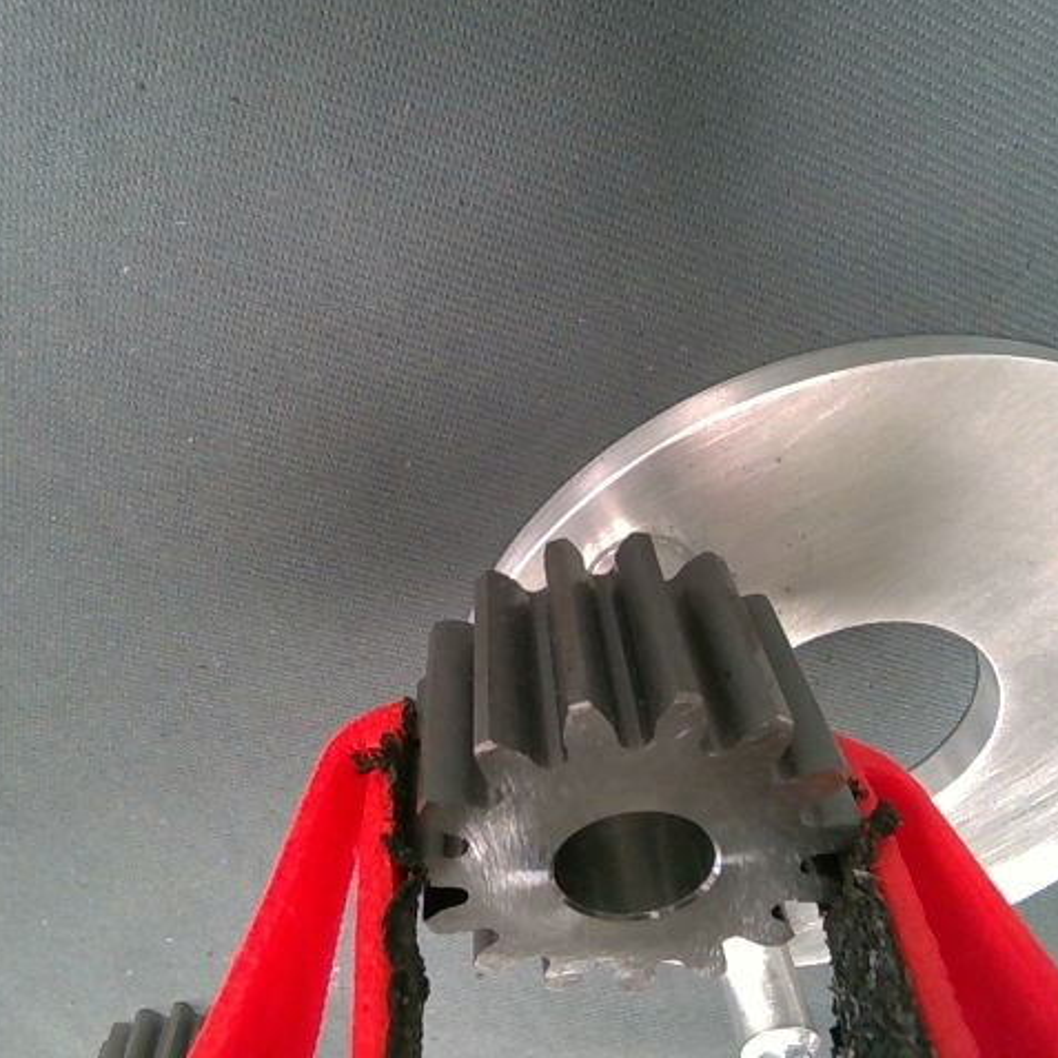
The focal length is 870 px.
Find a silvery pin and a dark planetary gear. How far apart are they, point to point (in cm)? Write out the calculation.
Silvery pin: at (775, 1028), depth ≈ 15.3 cm
Dark planetary gear: at (615, 750), depth ≈ 7.2 cm
Difference in the image plane ≈ 7.9 cm
Depth difference = 15.3 − 7.2 = 8.1 cm
Distance = √(difference in the image plane² + depth difference²) = √(7.9² + 8.1²) = 11.3 cm
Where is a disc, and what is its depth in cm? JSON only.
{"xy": [914, 504], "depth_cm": 12.1}
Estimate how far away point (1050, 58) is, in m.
0.10
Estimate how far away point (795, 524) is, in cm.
12.2
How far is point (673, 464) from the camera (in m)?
0.12
